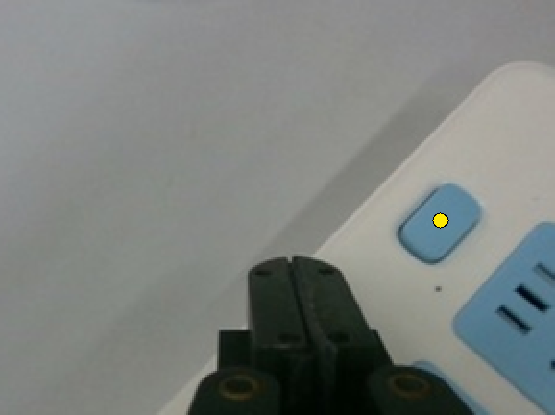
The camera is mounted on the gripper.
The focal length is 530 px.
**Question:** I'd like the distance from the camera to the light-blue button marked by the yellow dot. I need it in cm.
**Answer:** 11.7 cm.

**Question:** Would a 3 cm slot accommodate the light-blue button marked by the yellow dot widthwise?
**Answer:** Yes.

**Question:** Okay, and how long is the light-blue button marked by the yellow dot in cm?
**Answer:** 1.9 cm.

